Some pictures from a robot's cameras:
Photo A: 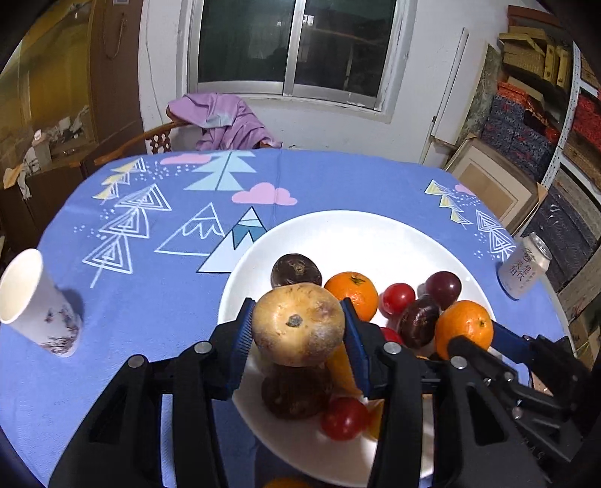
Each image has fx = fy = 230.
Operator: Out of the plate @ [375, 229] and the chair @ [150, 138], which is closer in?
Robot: the plate
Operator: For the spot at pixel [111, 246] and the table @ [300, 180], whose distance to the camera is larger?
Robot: the table @ [300, 180]
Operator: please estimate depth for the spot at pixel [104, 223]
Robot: about 9.3 inches
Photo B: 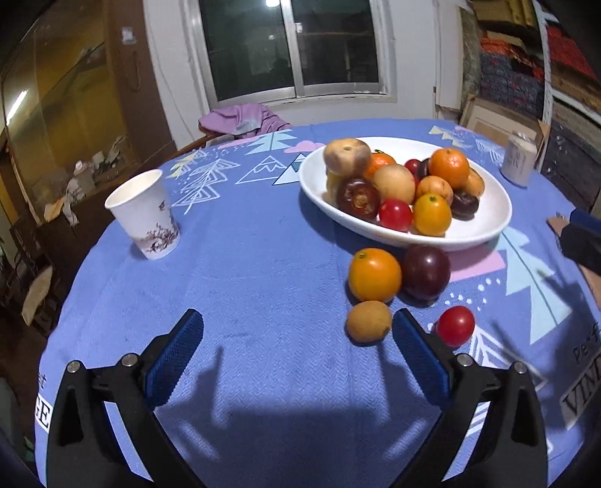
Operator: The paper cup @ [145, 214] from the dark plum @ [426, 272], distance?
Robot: about 9.8 inches
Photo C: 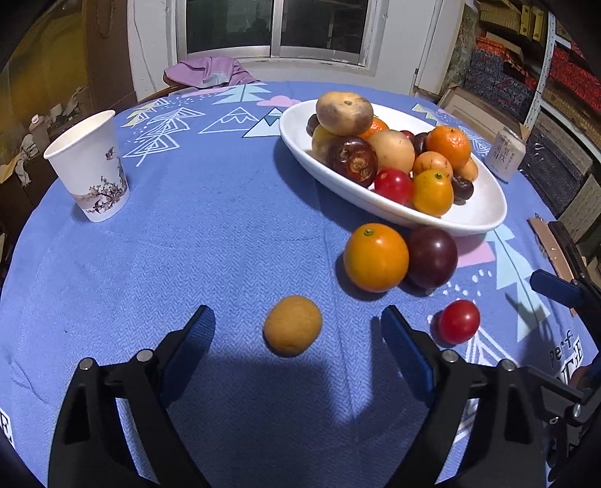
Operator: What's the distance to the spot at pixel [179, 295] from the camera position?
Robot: about 4.8 inches
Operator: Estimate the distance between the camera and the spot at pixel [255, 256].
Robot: about 5.7 inches
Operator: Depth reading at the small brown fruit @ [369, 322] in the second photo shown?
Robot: about 4.9 inches
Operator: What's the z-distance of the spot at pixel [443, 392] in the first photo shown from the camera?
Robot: about 2.2 inches
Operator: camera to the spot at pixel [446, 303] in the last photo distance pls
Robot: about 5.2 inches
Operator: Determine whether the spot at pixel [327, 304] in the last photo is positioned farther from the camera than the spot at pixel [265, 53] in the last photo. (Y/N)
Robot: N
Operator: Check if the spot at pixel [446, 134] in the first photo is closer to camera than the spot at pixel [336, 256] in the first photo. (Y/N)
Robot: N
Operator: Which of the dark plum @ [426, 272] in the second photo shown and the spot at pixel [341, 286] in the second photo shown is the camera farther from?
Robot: the spot at pixel [341, 286] in the second photo shown
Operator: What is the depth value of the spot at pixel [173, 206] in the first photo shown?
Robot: about 10.8 inches
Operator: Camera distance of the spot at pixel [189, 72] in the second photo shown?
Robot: about 36.1 inches
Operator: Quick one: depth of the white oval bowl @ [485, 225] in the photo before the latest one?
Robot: about 7.2 inches
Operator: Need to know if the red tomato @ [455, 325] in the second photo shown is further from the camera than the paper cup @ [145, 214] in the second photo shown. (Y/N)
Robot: N
